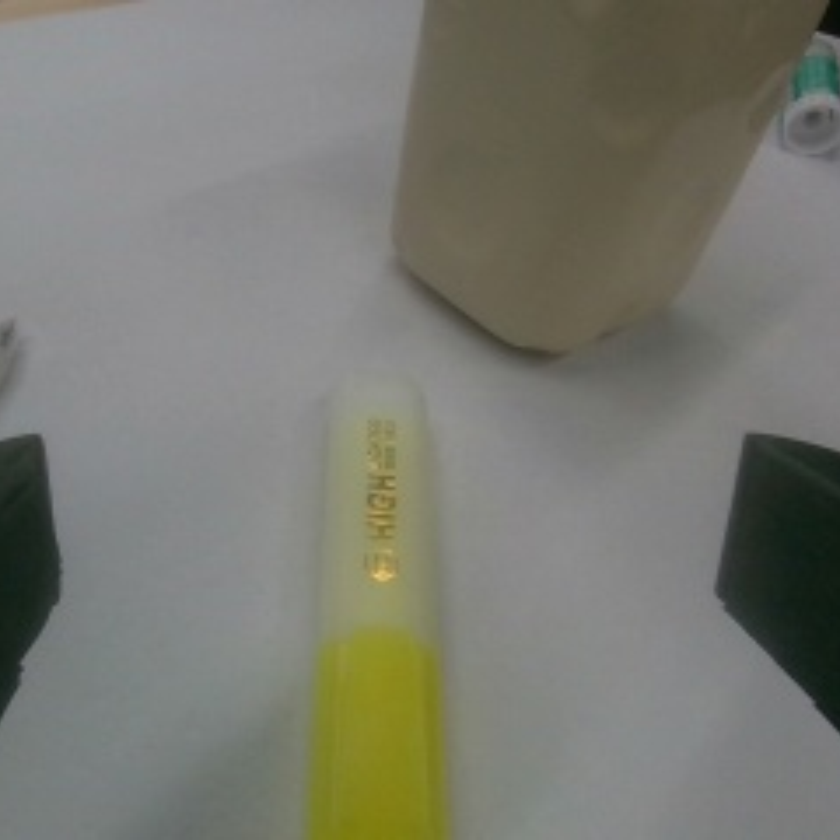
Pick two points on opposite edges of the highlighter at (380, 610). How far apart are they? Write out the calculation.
True size ≈ 2.5 cm
Opposite edges: (320, 610), (439, 610)
Size in the image = 439 - 320 = 119 px
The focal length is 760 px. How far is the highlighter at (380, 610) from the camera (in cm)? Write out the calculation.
Distance = focal length · true size / size in the image = 760 · 2.5 / 119 = 16.0 cm
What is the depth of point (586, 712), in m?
0.158
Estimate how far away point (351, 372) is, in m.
0.225
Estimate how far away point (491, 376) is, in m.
0.229
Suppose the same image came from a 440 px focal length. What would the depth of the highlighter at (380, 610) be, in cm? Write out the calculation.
Distance = focal length · true size / size in the image = 440 · 2.5 / 119 = 9.2 cm
